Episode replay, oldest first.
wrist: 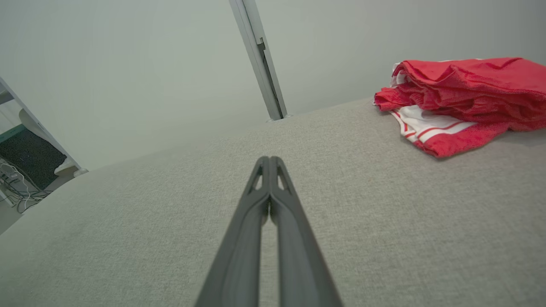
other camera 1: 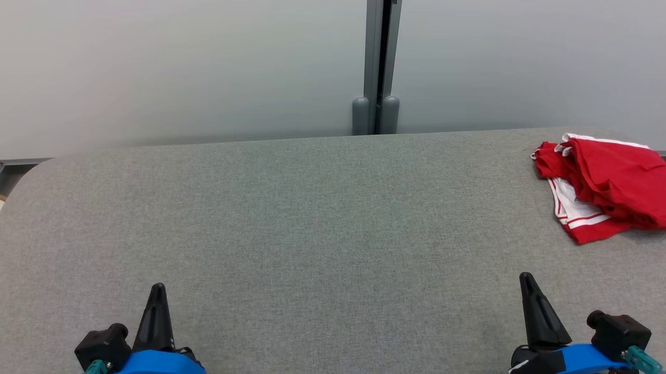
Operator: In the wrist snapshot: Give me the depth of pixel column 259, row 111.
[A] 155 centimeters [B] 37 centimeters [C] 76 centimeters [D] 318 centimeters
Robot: C
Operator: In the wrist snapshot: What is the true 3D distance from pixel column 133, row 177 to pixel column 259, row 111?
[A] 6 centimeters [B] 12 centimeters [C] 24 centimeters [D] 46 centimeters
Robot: D
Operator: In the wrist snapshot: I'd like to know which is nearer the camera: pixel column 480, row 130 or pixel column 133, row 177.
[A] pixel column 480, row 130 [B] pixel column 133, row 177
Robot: A
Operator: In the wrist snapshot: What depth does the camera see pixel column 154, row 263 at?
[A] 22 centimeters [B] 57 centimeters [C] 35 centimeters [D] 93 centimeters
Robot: A
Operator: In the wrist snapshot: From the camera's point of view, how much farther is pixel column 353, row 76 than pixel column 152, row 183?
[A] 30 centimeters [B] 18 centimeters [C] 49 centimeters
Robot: A
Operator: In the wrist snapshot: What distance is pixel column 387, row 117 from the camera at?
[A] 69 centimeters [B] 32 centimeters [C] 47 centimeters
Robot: B
